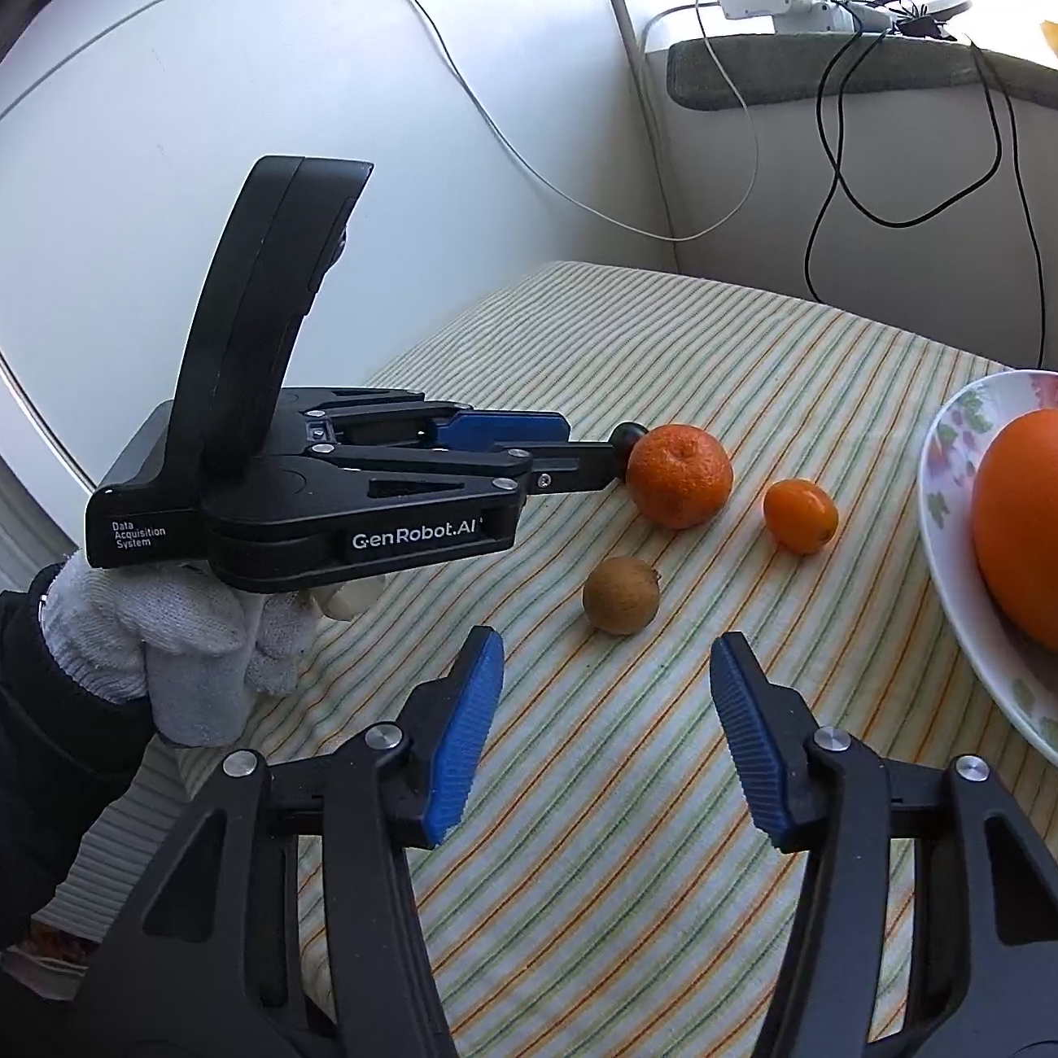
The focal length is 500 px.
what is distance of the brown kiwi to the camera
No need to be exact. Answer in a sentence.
The camera sees the brown kiwi at a depth of 155 millimetres.

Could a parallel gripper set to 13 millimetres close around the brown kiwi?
No.

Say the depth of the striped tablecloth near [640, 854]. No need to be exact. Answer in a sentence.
Measured from the camera, the striped tablecloth is 115 millimetres away.

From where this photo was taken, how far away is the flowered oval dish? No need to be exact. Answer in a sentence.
In camera coordinates, the flowered oval dish has a depth of 143 millimetres.

